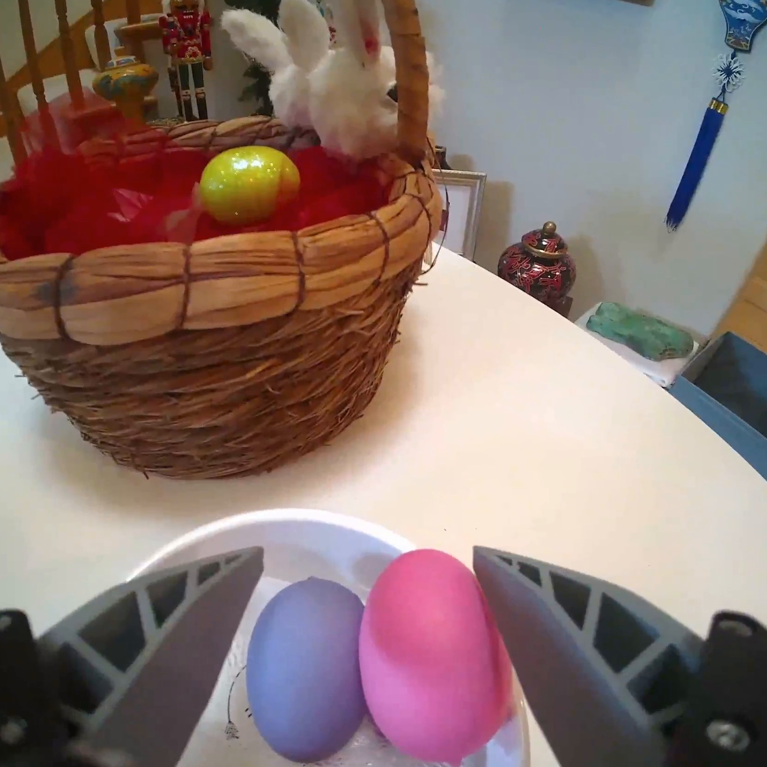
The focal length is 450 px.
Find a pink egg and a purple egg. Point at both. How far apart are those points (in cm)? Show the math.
Pink egg: at (436, 672), depth ≈ 10.3 cm
Purple egg: at (305, 688), depth ≈ 12.2 cm
Difference in the image plane ≈ 3.7 cm
Depth difference = 12.2 − 10.3 = 1.9 cm
Straight-line distance = √(difference in the image plane² + depth difference²) = √(3.7² + 1.9²) = 4.2 cm
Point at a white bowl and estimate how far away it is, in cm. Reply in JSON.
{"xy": [305, 542], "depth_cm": 16.3}
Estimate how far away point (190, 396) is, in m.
0.18
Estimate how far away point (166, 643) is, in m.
0.07
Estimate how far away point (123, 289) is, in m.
0.13
